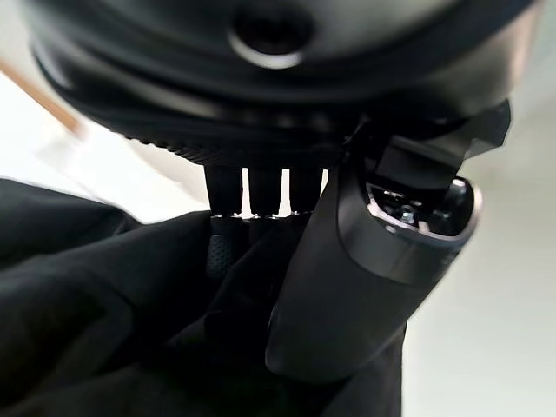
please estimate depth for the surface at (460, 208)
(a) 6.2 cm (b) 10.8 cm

a

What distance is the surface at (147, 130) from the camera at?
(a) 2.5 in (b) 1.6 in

a

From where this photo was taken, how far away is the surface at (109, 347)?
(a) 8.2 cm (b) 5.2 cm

a

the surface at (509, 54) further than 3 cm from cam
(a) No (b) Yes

b

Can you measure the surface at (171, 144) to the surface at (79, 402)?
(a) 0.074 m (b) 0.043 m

a

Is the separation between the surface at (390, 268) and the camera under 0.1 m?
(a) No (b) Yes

b

